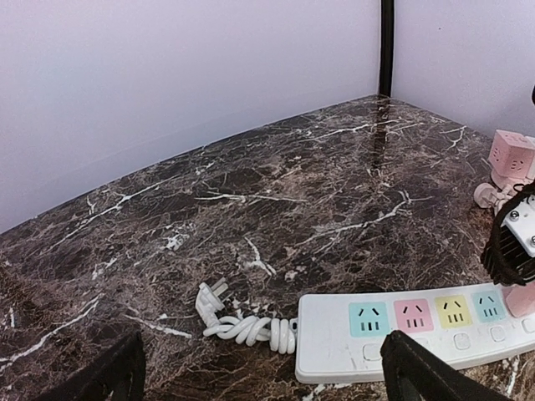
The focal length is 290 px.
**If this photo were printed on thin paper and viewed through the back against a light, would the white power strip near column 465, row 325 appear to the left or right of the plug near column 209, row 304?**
Left.

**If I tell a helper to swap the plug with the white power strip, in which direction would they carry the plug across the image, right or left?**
Right.

